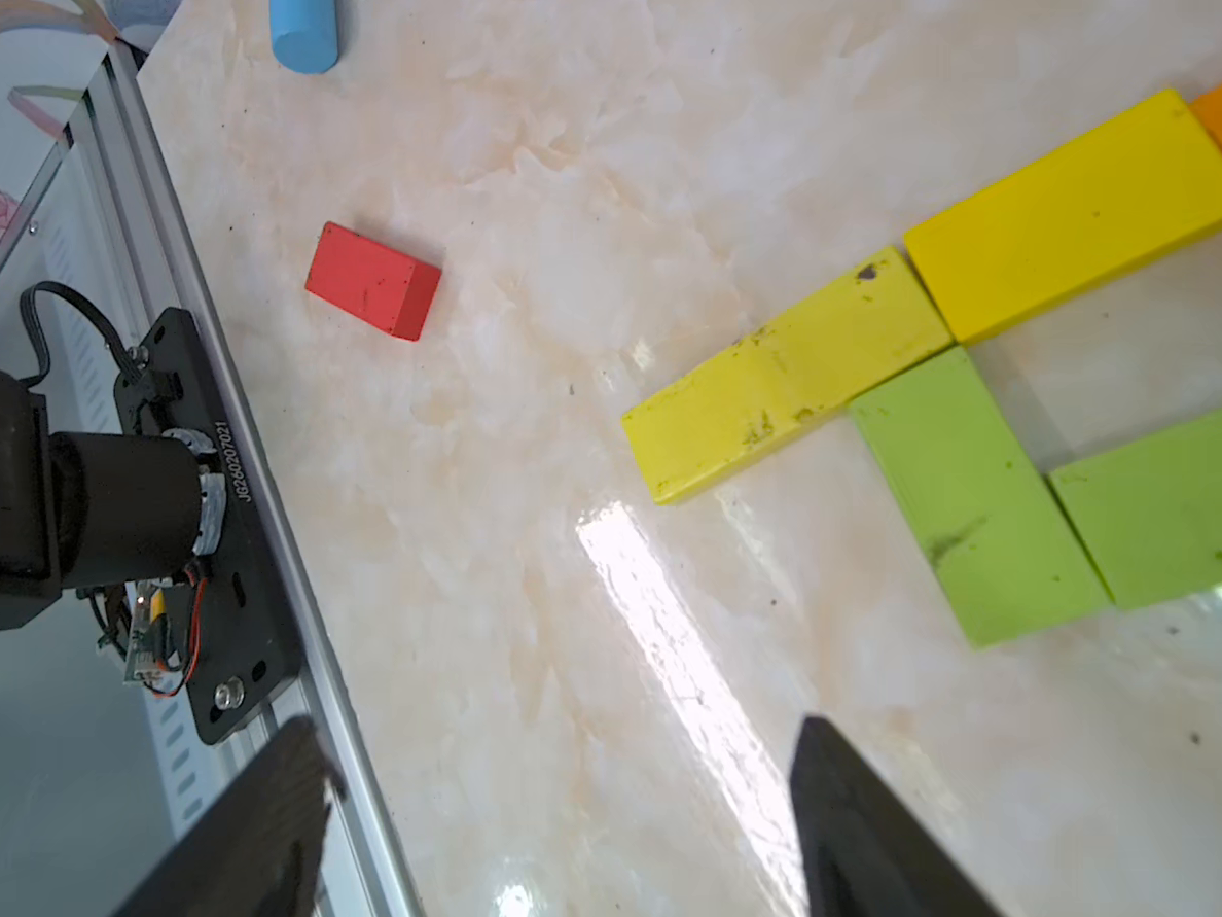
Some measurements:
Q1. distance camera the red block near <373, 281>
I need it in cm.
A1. About 27.9 centimeters.

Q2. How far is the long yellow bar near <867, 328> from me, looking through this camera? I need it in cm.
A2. About 17.9 centimeters.

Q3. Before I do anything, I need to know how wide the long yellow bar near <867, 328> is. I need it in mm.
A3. About 29 millimeters.

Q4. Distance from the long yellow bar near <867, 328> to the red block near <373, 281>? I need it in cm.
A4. About 18.7 centimeters.

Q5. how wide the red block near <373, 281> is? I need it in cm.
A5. About 2.9 centimeters.

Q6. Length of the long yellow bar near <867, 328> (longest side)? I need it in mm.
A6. About 88 millimeters.

